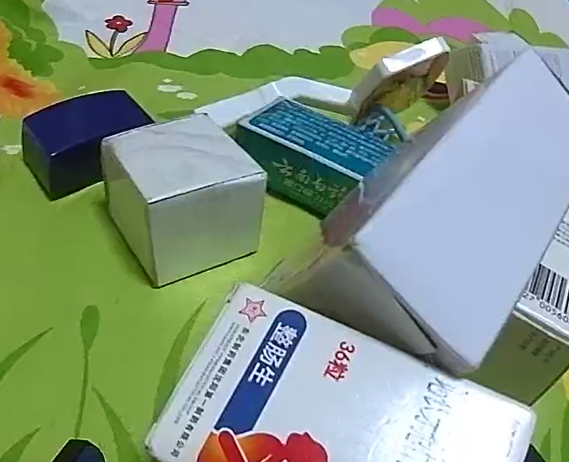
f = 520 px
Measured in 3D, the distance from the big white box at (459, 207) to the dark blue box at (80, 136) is 14 cm.
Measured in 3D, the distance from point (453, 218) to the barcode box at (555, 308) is 5 cm.
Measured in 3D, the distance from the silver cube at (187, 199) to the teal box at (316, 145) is 6 cm.
